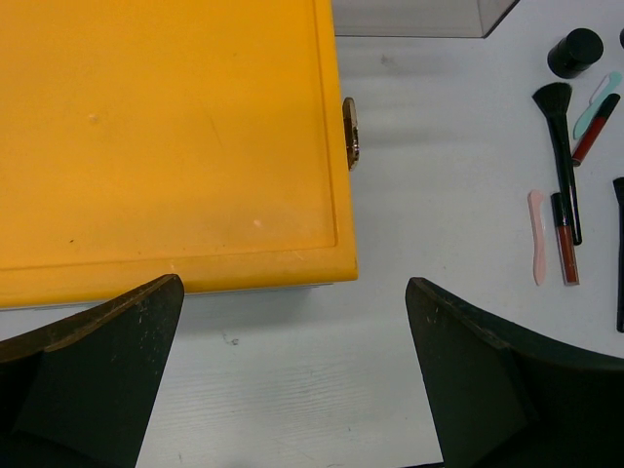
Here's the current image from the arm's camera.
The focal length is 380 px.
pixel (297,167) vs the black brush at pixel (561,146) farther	The black brush at pixel (561,146).
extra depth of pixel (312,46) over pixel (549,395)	5 inches.
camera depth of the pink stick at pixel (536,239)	16 inches.
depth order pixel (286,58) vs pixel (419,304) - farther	Pixel (286,58).
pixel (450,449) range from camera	4 inches.
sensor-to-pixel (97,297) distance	6 inches.
